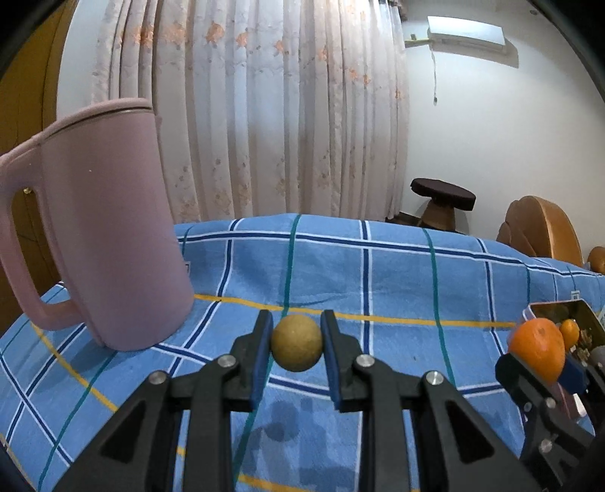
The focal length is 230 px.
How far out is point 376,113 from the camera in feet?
5.02

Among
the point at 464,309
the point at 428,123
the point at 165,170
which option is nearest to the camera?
the point at 464,309

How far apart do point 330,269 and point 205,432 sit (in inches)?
7.90

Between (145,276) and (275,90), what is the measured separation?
1035 millimetres

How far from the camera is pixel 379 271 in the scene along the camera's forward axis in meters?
0.23

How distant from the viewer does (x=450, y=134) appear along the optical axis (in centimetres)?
168.5

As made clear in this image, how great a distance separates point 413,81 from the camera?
163.0 cm

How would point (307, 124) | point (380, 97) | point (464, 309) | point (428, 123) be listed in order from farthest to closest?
1. point (428, 123)
2. point (380, 97)
3. point (307, 124)
4. point (464, 309)

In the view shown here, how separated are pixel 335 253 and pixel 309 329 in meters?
0.14

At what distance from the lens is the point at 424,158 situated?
6.554ft

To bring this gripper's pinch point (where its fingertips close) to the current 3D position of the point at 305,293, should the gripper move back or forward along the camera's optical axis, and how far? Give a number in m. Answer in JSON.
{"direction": "forward", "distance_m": 0.099}

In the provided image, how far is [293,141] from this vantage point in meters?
1.05

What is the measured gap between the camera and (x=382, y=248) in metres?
0.23

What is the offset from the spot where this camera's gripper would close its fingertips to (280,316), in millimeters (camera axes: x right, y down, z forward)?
(-15, 21, 88)

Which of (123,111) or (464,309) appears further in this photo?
(464,309)

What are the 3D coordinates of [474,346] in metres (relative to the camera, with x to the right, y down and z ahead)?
(0.181, 0.088, 0.169)

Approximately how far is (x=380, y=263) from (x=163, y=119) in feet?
2.64

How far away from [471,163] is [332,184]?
1.64 meters

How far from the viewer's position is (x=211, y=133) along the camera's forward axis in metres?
0.73

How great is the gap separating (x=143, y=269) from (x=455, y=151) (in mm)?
2583

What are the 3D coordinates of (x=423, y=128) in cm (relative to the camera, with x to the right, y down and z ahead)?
(132.2, -134.9, 184.1)

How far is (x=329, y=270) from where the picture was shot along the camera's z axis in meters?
0.23

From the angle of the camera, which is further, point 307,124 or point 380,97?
point 380,97

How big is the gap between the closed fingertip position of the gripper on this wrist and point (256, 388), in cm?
6.0

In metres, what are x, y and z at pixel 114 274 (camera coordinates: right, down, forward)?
(-0.145, 0.013, 0.144)

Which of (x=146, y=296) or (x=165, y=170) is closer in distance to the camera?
(x=146, y=296)

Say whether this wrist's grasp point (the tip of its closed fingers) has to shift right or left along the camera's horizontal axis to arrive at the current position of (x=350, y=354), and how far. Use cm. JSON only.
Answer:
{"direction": "right", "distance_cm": 2.2}
